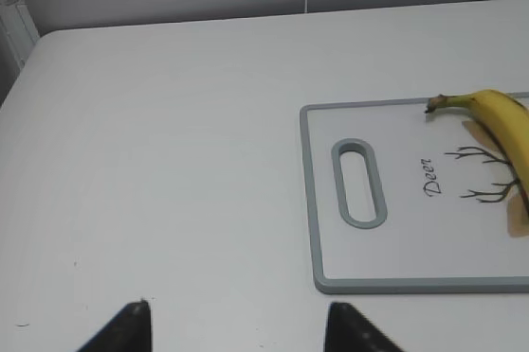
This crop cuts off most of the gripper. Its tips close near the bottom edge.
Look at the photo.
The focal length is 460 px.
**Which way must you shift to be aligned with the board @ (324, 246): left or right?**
right

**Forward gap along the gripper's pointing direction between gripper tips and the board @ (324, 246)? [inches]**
roughly 10.4 inches

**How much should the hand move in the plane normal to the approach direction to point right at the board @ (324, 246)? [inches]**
right 3.1 inches and down 3.7 inches

